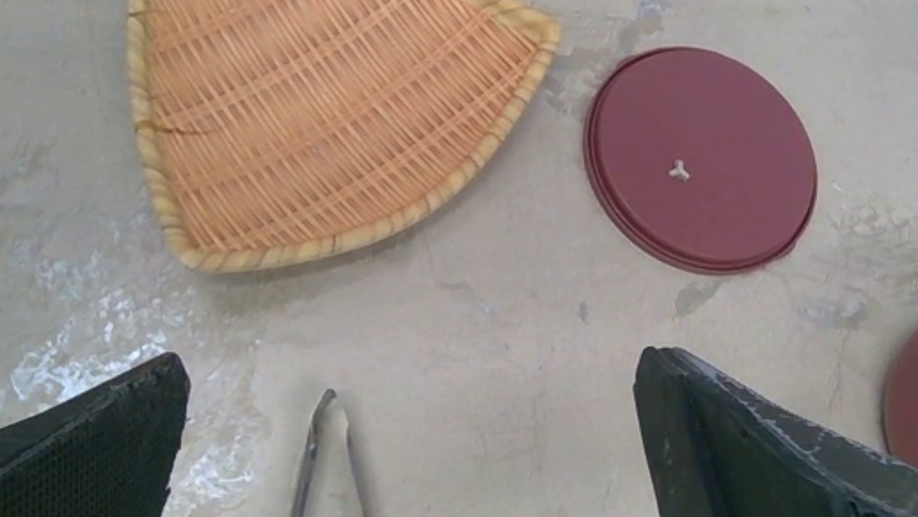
> Please say whether the woven fan-shaped tray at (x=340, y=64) lies to the right of the robot's hand. Reply YES or NO.
NO
> Distance the end effector must still advance to draw even with the lid at (x=700, y=166) (centimeters)? Round it. Number only.
24
> Going 63 centimetres along the direction the fingers point: short of the woven fan-shaped tray still? Reply YES or NO.
NO
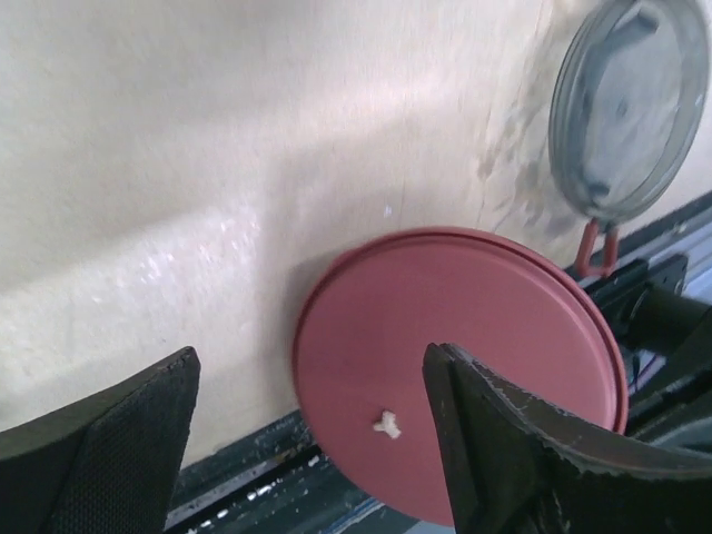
> Please say whether the dark-red disc lid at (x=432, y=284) lies to the right of the robot's hand. Reply YES or NO.
YES
> Distance the end effector must still advance to draw even with the dark-red disc lid (centimeters)? Round it. Number only.
5
